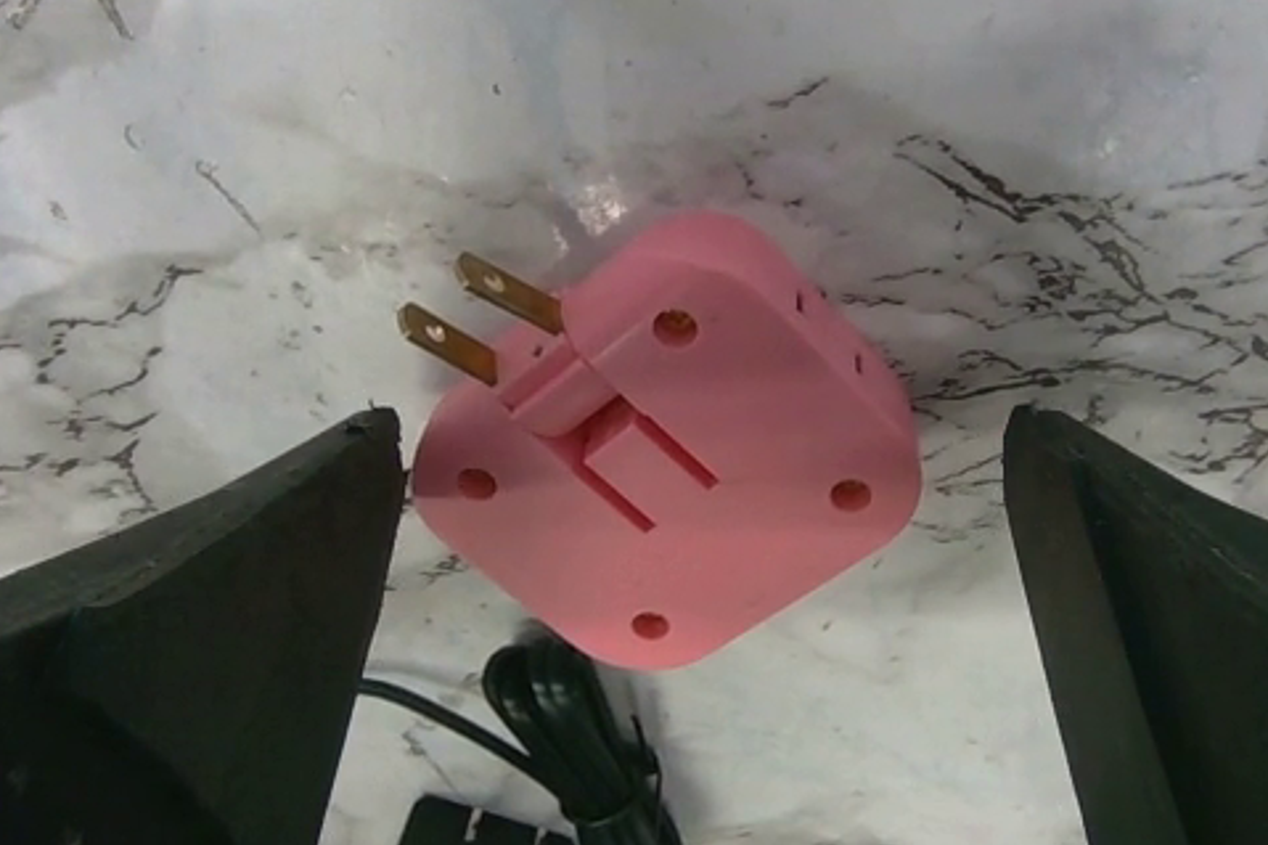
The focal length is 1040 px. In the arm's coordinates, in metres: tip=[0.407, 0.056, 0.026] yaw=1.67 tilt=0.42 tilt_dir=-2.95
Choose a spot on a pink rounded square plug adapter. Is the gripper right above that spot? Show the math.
Pink rounded square plug adapter: at (681, 446)
Going straight down, the gripper lands at: (711, 437)
Offset right in the picture: about -0.002 m
Offset up in the picture: about 0.007 m
Picture right, in the arm's axes = (cos(yaw), sin(yaw)) = (cos(1.67), sin(1.67)) = (-0.099, 0.995)
Picture up, in the arm's axes = (-sin(yaw), cos(yaw)) = (-0.995, -0.099)
Move = offset right * picture right + offset up * picture up = -0.002 * (-0.099, 0.995) + 0.007 * (-0.995, -0.099) = (-0.007, -0.003) m
Goal = tip + move = (0.407, 0.056) + (-0.007, -0.003) = (0.400, 0.053) m
Length of the move = sqrt((-0.007)^2 + (-0.003)^2) = 0.008 m
Lined up (within 0.02 m)? 0.008 < 0.02, so yes
